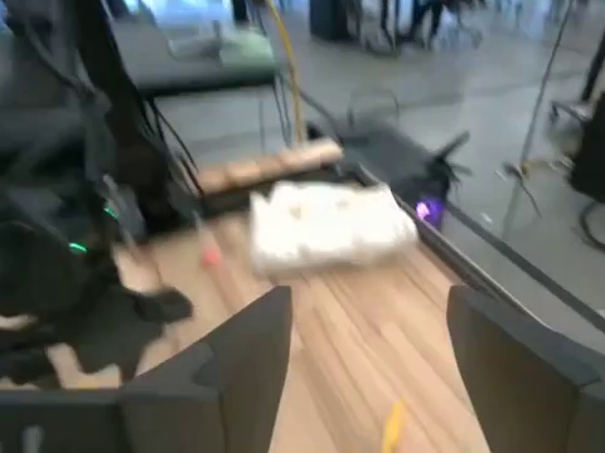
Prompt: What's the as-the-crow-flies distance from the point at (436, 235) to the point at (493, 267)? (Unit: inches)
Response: ~53.1 inches

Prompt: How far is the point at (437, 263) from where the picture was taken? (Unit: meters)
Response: ~0.606 meters

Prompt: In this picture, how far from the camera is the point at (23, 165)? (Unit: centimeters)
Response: ~30.8 centimeters

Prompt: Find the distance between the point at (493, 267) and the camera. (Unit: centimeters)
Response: ~179.9 centimeters

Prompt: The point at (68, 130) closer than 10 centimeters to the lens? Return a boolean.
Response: false

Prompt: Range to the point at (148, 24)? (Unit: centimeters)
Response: ~122.4 centimeters

